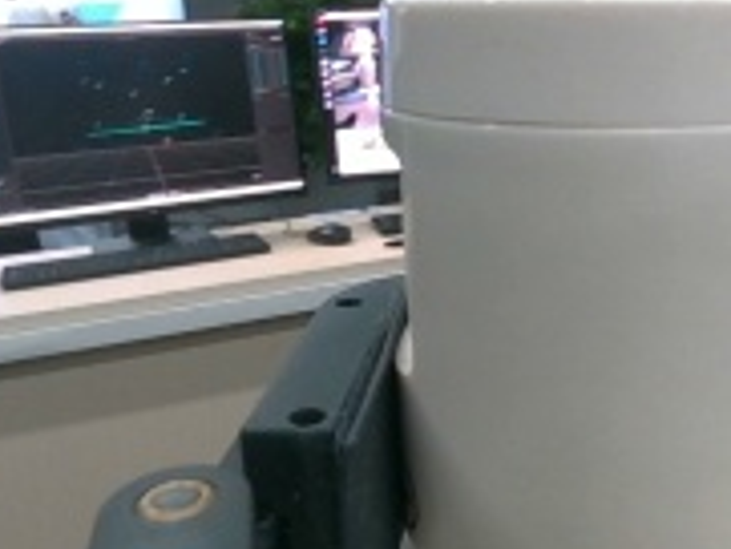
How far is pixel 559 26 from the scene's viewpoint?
5.9 cm

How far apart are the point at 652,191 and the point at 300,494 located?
0.037m

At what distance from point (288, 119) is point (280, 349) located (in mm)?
575

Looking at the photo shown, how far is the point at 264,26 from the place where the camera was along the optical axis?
1835 mm

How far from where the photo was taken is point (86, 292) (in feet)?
4.904

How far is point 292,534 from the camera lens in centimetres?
7.5

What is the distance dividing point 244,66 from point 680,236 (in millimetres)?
1832

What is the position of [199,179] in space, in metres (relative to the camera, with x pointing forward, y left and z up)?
(1.830, 0.315, 0.188)

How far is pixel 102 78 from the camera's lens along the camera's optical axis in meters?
1.730

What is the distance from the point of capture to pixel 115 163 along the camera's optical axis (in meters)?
1.767

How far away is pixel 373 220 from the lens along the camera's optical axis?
186.5 cm

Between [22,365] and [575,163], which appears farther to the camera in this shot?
[22,365]

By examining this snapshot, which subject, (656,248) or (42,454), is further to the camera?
(42,454)

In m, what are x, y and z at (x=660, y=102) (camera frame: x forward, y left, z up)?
(0.058, -0.020, 0.012)

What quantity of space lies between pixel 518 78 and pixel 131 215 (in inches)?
70.74

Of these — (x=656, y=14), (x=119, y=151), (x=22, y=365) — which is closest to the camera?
(x=656, y=14)

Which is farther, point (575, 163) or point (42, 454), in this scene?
point (42, 454)

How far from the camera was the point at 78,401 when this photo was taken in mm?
1446

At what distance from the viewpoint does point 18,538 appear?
146.2 centimetres

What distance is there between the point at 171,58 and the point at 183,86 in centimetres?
5.6

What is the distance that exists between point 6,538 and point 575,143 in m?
1.557

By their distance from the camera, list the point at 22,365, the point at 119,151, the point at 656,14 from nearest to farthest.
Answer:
the point at 656,14 < the point at 22,365 < the point at 119,151

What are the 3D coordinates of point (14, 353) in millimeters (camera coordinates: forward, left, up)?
(1390, 497, -115)
